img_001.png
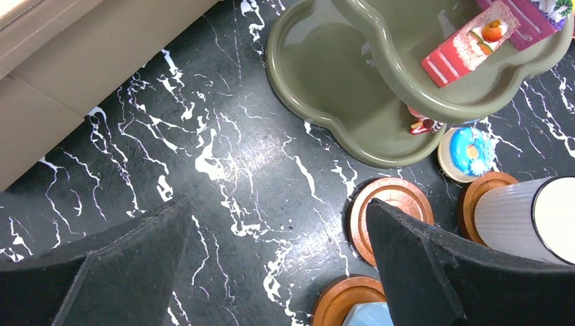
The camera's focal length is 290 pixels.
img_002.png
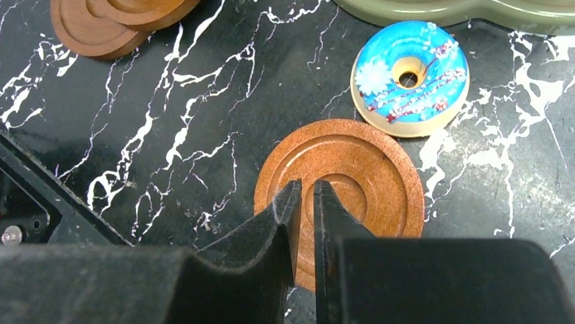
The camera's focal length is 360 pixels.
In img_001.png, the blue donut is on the right.
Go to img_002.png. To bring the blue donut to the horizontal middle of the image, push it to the left.
